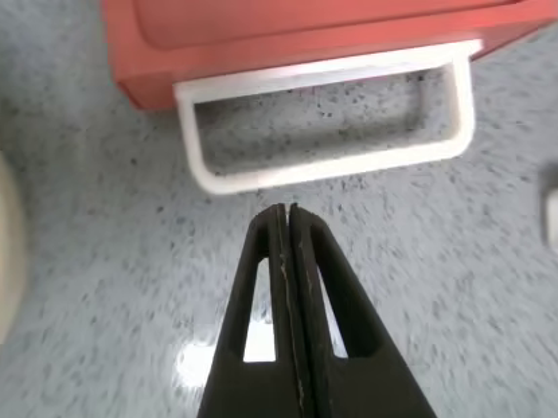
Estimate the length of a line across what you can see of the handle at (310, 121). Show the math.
True size ≈ 14.8 cm
Endpoints: (184, 140), (472, 98)
Size in pixels = √((472 - 184)² + (140 - 98)²) = 291 px
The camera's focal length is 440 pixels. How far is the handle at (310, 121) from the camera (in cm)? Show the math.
Distance from the camera = focal length · true size / size in pixels = 440 · 14.8 / 291 = 22.4 cm
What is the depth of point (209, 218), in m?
0.26
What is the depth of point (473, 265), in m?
0.28
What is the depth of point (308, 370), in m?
0.08
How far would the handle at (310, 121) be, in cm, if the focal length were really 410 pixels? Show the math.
Distance from the camera = focal length · true size / size in pixels = 410 · 14.8 / 291 = 20.9 cm
